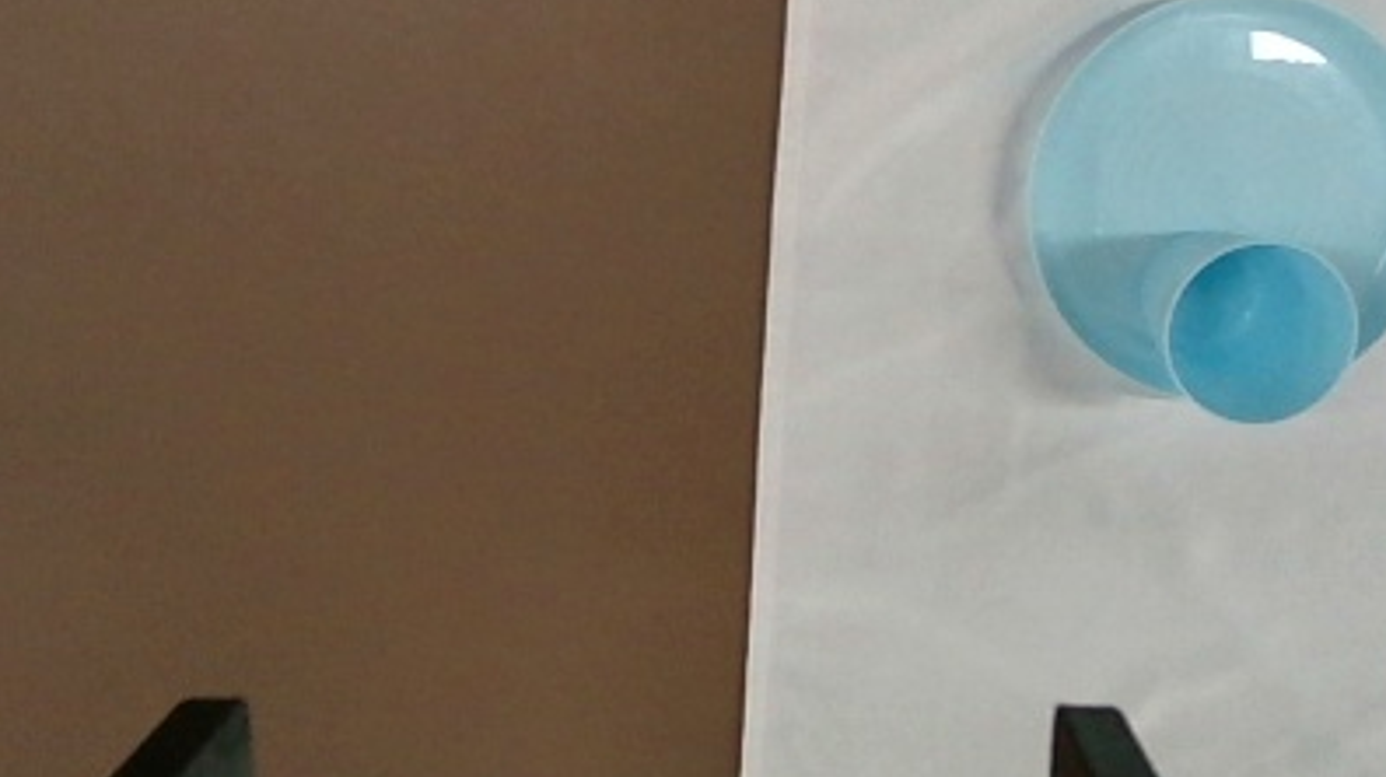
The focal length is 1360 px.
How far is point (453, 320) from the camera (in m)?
0.642
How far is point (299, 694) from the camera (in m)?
0.674
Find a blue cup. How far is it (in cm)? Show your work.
Pixel: (1258, 337)
Edges: (1170, 334), (1356, 334)
Size in the image = 1356 - 1170 = 186 px
Actual size ≈ 7.9 cm
Distance = focal length · actual size / size in the image = 1360 · 7.9 / 186 = 57.8 cm
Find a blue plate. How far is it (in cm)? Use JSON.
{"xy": [1251, 131], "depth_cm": 61.3}
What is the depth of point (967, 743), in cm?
66.6
